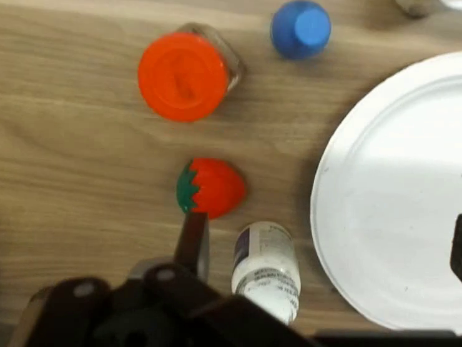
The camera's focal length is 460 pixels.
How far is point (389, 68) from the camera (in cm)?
32.2
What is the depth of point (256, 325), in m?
0.09
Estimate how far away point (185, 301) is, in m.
0.10
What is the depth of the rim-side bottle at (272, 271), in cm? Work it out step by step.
True size ≈ 4.4 cm
Edges: (233, 267), (300, 275)
Size in the image = √((300 − 233)² + (275 − 267)²) = 67 px
Depth = focal length × true size ÷ size in the image = 460 × 4.4 ÷ 67 = 30.2 cm
